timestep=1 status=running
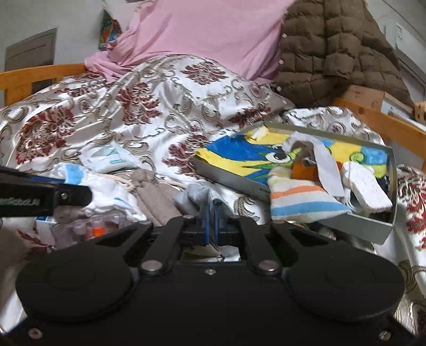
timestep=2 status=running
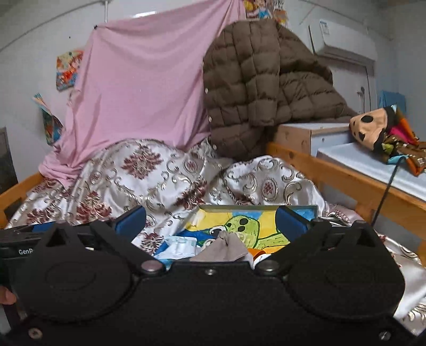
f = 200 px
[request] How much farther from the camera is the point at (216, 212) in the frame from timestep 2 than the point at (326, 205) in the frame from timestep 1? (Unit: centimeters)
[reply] 38.7 centimetres.
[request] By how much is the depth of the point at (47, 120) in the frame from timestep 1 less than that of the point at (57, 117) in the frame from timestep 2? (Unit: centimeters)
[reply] 65.0 centimetres.
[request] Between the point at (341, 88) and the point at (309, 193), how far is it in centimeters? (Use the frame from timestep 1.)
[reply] 63.8 centimetres.
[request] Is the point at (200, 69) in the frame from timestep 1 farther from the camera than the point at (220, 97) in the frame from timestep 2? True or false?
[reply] False.
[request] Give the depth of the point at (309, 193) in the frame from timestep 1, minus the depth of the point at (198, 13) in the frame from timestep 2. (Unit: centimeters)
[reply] -81.2 centimetres.
